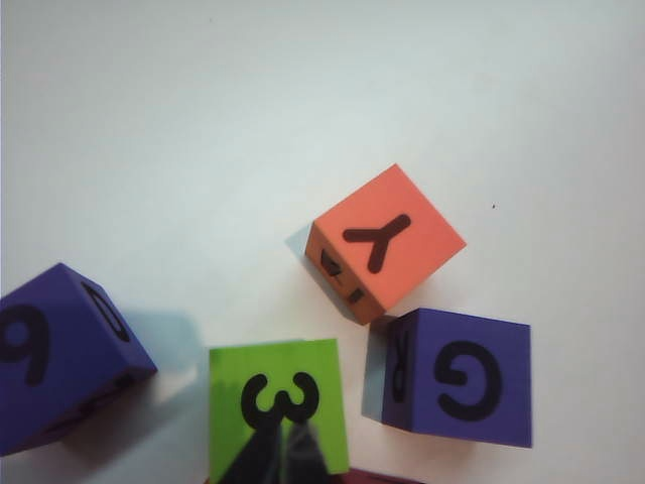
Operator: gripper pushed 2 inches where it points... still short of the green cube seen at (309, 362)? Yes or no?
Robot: yes
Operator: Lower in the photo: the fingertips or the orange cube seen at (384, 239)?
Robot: the fingertips
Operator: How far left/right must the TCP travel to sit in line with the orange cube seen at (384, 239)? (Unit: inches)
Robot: right 1.2 inches
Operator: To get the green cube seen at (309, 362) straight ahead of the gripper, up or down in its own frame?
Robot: down
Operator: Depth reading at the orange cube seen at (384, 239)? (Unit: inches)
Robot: around 7.9 inches
